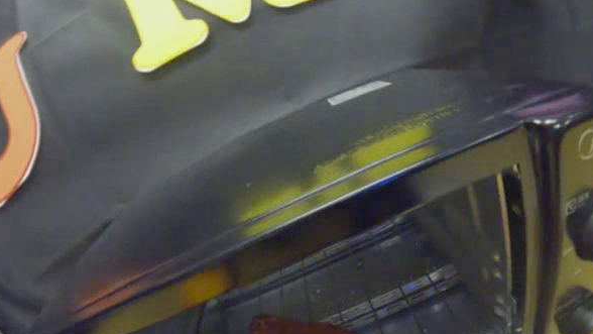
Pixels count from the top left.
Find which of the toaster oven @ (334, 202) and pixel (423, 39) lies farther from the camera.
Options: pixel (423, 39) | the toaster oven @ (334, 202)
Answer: pixel (423, 39)
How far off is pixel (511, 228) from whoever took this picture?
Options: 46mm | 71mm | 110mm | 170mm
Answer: 110mm
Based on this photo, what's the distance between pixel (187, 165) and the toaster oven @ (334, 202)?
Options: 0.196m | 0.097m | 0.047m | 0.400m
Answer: 0.400m
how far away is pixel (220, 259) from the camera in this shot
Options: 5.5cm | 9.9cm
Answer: 9.9cm
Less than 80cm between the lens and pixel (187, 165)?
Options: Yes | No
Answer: Yes
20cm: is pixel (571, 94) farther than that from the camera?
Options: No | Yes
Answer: No
